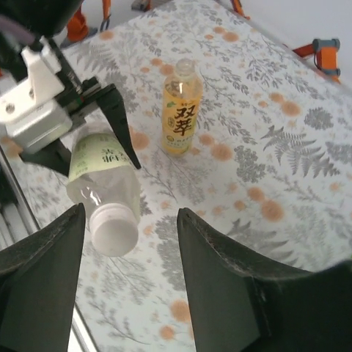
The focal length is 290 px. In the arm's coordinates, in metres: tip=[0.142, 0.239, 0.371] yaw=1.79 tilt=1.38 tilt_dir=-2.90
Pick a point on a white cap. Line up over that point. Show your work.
White cap: at (113, 227)
Going straight down, the gripper lands at: (135, 233)
Gap right in the image ≈ -0.013 m
Gap up in the image ≈ 0.002 m
Image right, in the arm's axes = (cos(yaw), sin(yaw)) = (cos(1.79), sin(1.79)) = (-0.217, 0.976)
Image up, in the arm's axes = (-sin(yaw), cos(yaw)) = (-0.976, -0.217)
Move = gap right · image right + gap up · image up = -0.013 · (-0.217, 0.976) + 0.002 · (-0.976, -0.217) = (0.001, -0.013) m
New position = tip + move = (0.142, 0.239) + (0.001, -0.013) = (0.143, 0.226) m
Length of the move = √(0.001² + (-0.013)²) = 0.013 m
Lined up already (within 0.02 m)? 0.013 < 0.02, so yes
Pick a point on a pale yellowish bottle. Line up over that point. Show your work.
Pale yellowish bottle: at (99, 165)
Going straight down, the gripper lands at: (135, 233)
Gap right in the image ≈ -0.027 m
Gap up in the image ≈ 0.056 m
Image right, in the arm's axes = (cos(yaw), sin(yaw)) = (cos(1.79), sin(1.79)) = (-0.217, 0.976)
Image up, in the arm's axes = (-sin(yaw), cos(yaw)) = (-0.976, -0.217)
Move = gap right · image right + gap up · image up = -0.027 · (-0.217, 0.976) + 0.056 · (-0.976, -0.217) = (-0.049, -0.039) m
New position = tip + move = (0.142, 0.239) + (-0.049, -0.039) = (0.093, 0.200) m
Length of the move = √((-0.049)² + (-0.039)²) = 0.063 m
Lined up already (within 0.02 m)? 0.063 ≥ 0.02, so no
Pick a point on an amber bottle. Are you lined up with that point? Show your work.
Amber bottle: at (182, 110)
Going straight down, the gripper lands at: (135, 233)
Gap right in the image ≈ 0.061 m
Gap up in the image ≈ 0.259 m
Image right, in the arm's axes = (cos(yaw), sin(yaw)) = (cos(1.79), sin(1.79)) = (-0.217, 0.976)
Image up, in the arm's axes = (-sin(yaw), cos(yaw)) = (-0.976, -0.217)
Move = gap right · image right + gap up · image up = 0.061 · (-0.217, 0.976) + 0.259 · (-0.976, -0.217) = (-0.266, 0.003) m
New position = tip + move = (0.142, 0.239) + (-0.266, 0.003) = (-0.124, 0.242) m
Length of the move = √((-0.266)² + 0.003²) = 0.266 m
Lined up (within 0.02 m)? 0.266 ≥ 0.02, so no
